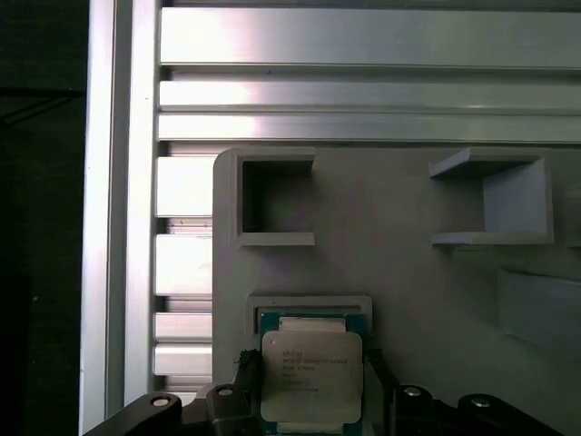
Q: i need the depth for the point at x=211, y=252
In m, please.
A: From the viewpoint of this photo, the point at x=211, y=252 is 0.183 metres away.
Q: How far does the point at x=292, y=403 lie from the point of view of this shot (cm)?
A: In this image, the depth of the point at x=292, y=403 is roughly 14.9 centimetres.
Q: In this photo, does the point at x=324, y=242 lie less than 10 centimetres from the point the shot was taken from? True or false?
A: False
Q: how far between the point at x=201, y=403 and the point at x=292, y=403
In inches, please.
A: The point at x=292, y=403 lies at a distance from the point at x=201, y=403 of about 2.0 inches.
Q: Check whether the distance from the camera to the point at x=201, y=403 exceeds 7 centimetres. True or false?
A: True
